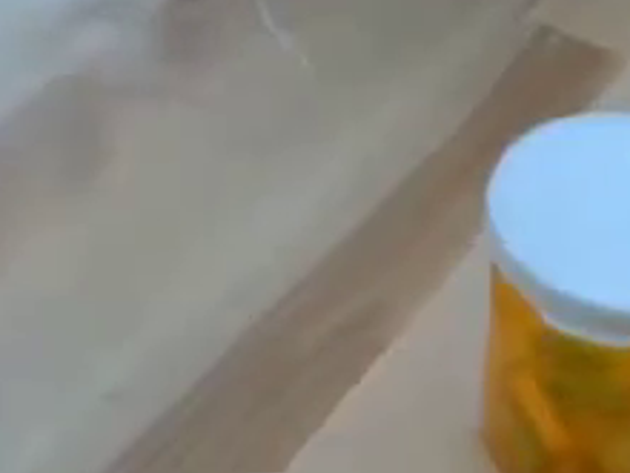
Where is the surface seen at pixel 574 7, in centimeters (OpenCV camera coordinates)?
(8.4, -7.4, 30.3)

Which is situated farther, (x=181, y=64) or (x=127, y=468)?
(x=181, y=64)

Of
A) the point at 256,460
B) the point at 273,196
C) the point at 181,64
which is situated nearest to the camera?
the point at 256,460

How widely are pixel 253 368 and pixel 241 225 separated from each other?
0.04 metres

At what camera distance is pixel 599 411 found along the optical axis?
161 millimetres

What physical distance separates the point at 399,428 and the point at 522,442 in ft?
0.11

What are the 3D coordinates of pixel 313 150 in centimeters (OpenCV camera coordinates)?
(0.1, -2.3, 26.4)

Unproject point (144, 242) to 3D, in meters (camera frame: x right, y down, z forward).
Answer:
(-0.042, 0.002, 0.245)

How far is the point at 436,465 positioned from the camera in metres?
0.20

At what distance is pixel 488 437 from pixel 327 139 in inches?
4.21

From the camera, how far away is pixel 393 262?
9.26 inches

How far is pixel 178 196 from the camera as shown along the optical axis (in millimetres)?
255

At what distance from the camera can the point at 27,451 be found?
207 millimetres

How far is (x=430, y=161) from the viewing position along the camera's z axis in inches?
10.15

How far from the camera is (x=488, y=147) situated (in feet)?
0.85

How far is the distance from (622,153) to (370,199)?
97mm

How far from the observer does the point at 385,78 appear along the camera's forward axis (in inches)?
11.12

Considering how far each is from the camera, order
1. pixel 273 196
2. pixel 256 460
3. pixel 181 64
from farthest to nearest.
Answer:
pixel 181 64 → pixel 273 196 → pixel 256 460

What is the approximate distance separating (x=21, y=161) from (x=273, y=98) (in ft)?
0.23

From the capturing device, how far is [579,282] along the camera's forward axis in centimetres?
14.4

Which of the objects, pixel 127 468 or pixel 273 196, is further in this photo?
pixel 273 196

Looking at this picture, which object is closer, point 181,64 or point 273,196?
point 273,196

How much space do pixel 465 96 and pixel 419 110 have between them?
1.5 cm
